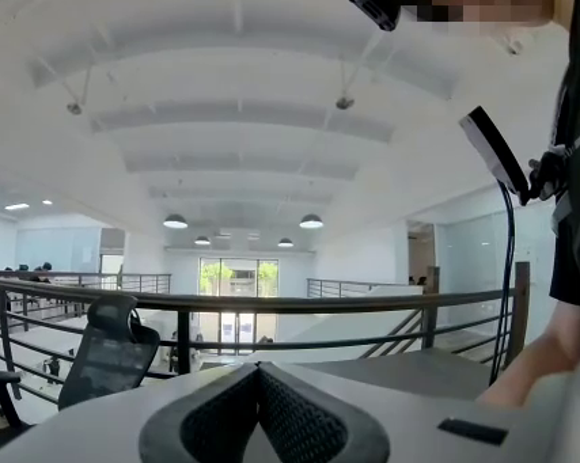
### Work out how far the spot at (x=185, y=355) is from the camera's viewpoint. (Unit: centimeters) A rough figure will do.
It's about 76 centimeters away.

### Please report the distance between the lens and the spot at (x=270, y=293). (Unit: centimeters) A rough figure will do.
Maybe 732 centimeters.

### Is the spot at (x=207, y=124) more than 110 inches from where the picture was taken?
Yes.

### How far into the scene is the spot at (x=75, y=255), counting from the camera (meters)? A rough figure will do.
About 3.91 meters from the camera.

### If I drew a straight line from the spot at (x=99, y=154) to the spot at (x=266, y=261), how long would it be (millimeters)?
About 6015 millimeters, straight-line.

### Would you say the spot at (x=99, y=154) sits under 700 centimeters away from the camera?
Yes.

